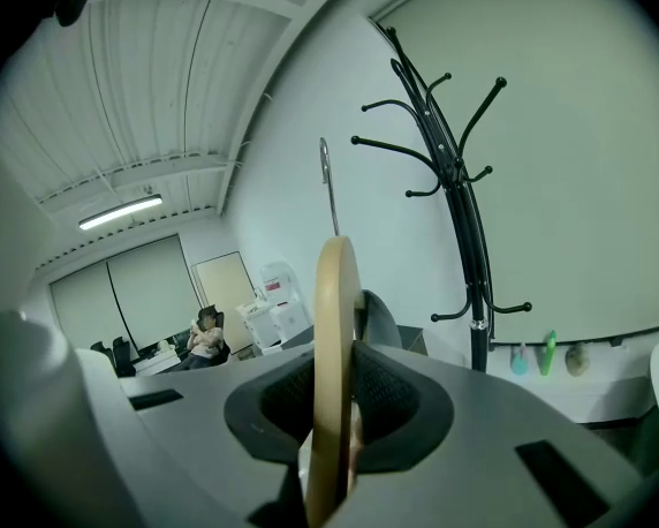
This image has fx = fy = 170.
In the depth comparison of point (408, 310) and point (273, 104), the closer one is point (408, 310).
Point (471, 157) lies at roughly 21 inches from the camera.
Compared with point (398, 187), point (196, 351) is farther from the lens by 41 inches.
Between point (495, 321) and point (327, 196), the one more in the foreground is point (495, 321).
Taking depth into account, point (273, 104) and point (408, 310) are 74 inches apart.
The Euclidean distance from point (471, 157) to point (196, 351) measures 116 inches.
